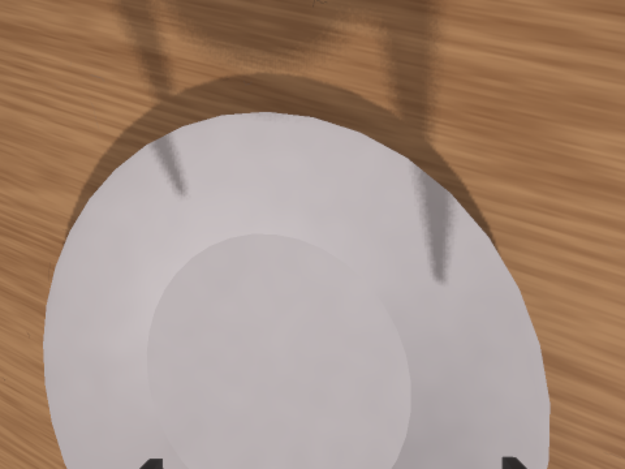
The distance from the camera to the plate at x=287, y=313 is 0.166 m.
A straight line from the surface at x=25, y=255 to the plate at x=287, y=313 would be 0.126 m long.
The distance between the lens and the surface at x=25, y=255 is 0.214 m.
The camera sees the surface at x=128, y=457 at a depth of 0.187 m.
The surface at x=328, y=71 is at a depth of 0.159 m.
